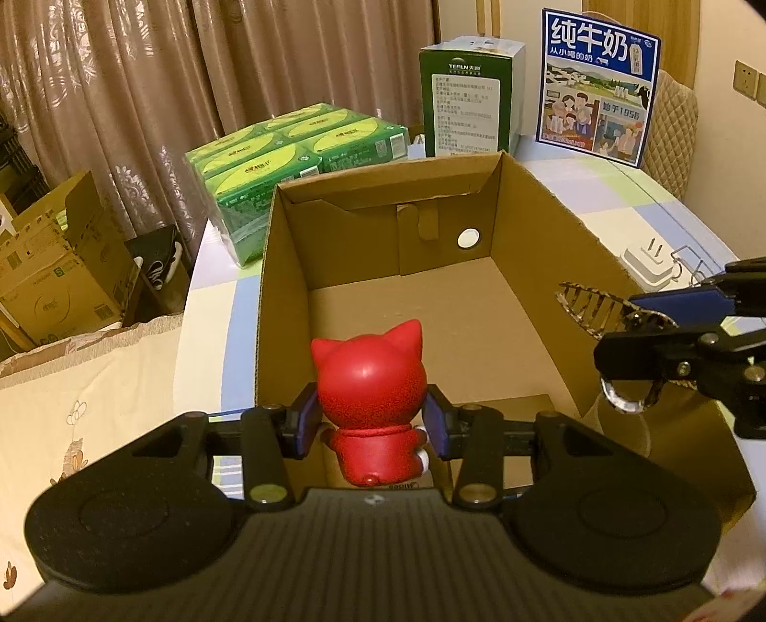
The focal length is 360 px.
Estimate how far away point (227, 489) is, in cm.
23.4
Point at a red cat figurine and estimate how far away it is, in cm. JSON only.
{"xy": [371, 379], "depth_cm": 12.6}
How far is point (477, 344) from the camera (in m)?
0.309
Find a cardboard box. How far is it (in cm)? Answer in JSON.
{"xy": [472, 78], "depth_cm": 38.6}
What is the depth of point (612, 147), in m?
0.531
